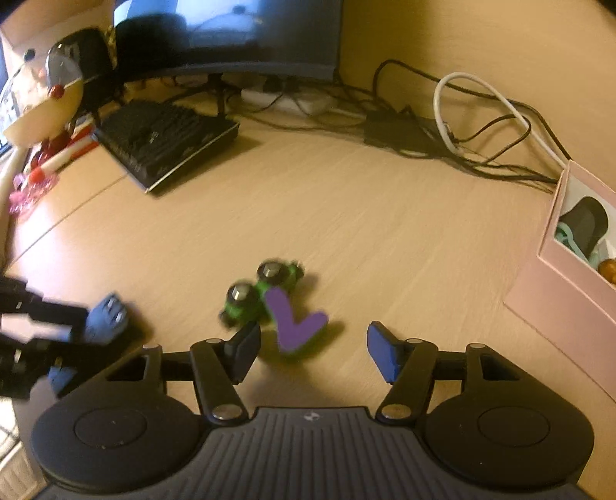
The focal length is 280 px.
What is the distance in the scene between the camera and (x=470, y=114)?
0.997 feet

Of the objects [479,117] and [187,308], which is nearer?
[187,308]

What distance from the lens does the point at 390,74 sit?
343 millimetres

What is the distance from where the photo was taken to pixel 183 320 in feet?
0.590

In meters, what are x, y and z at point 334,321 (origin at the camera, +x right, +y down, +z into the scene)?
(0.014, 0.041, 0.178)

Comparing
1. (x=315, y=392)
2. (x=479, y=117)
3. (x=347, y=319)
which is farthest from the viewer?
(x=479, y=117)

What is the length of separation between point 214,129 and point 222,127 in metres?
0.010

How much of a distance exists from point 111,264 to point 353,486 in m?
0.263

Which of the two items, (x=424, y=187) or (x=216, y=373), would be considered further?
(x=424, y=187)

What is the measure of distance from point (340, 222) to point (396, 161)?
128 millimetres

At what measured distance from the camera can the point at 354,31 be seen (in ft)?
1.073

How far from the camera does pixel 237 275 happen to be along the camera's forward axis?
0.205 meters

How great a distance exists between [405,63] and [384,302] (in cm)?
33.5

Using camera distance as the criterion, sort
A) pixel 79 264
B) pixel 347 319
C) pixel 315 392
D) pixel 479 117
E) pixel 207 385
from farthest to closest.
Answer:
pixel 479 117
pixel 79 264
pixel 347 319
pixel 315 392
pixel 207 385

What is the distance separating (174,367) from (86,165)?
0.508 meters

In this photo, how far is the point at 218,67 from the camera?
13.47 inches

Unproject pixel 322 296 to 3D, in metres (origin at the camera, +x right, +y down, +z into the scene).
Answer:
(0.007, 0.027, 0.192)

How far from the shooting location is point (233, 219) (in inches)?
9.77

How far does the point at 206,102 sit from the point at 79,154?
0.960ft

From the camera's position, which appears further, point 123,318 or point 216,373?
point 123,318

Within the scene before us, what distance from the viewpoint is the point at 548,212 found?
24.9cm

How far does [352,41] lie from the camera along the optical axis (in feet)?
1.114

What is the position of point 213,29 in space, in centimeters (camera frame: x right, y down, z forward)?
(-14.3, -33.2, 30.5)
